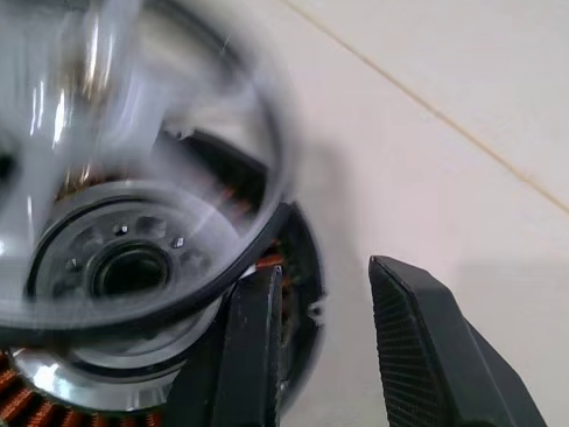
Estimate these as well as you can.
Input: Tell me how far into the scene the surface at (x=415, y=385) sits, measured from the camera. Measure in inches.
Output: Around 3 inches
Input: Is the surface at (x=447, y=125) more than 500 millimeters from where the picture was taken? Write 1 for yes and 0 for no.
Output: 0
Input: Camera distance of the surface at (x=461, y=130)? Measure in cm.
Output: Around 21 centimeters
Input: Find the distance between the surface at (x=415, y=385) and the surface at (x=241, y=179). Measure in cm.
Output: Around 7 centimeters
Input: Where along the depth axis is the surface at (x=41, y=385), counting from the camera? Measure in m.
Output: Around 0.10 meters
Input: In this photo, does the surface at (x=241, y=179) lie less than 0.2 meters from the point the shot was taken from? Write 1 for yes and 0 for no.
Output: 1
